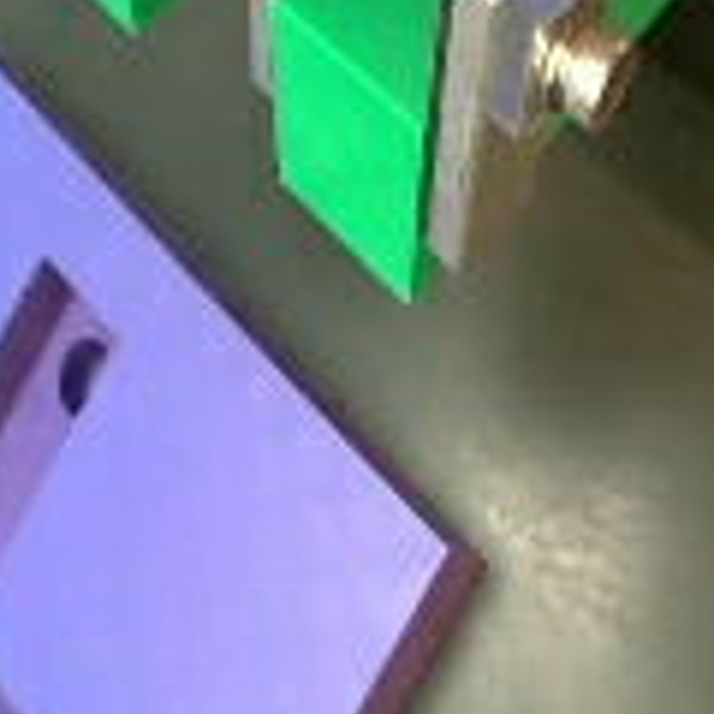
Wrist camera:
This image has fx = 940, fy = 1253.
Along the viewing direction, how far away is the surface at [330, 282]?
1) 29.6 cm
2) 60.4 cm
1) 29.6 cm
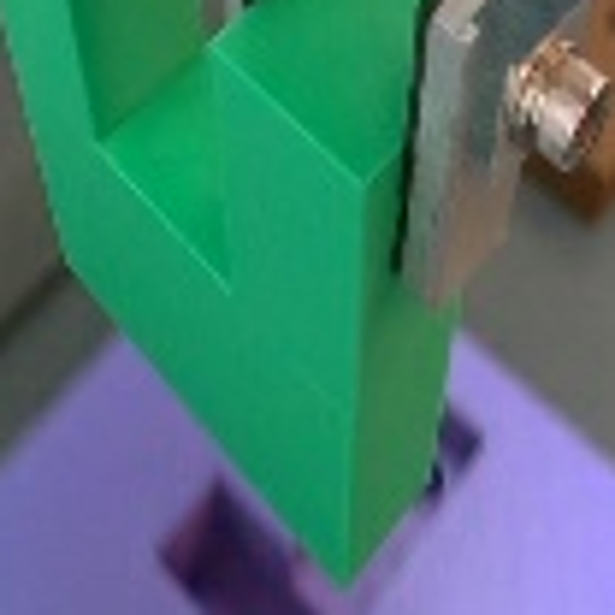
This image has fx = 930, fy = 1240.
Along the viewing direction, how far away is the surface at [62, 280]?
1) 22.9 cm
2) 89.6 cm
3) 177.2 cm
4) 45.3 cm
4) 45.3 cm
